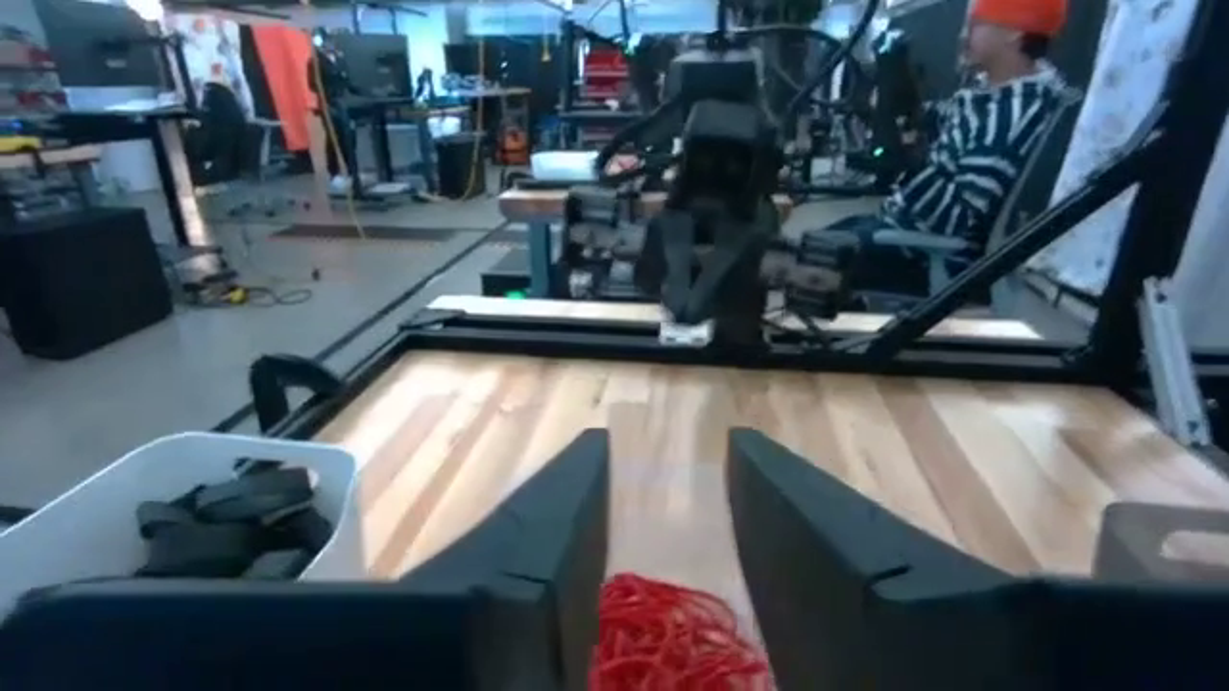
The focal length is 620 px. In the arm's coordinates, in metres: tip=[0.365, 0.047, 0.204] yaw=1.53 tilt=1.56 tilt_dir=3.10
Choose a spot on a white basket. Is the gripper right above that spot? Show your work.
White basket: at (73, 544)
Where the gripper would land: below the picture
Gap right in the picture ≈ -0.293 m
Gap up in the picture ≈ 0.166 m
Picture right, in the arm's axes = (cos(yaw), sin(yaw)) = (cos(1.53), sin(1.53)) = (0.041, 0.999)
Picture up, in the arm's axes = (-sin(yaw), cos(yaw)) = (-0.999, 0.041)
Move = gap right × picture right + gap up × picture up = -0.293 × (0.041, 0.999) + 0.166 × (-0.999, 0.041) = (-0.178, -0.286) m
New position = tip + move = (0.365, 0.047) + (-0.178, -0.286) = (0.187, -0.239) m
Distance to move = √((-0.178)² + (-0.286)²) = 0.337 m
Lined up (within 0.02 m)? 0.337 ≥ 0.02, so no
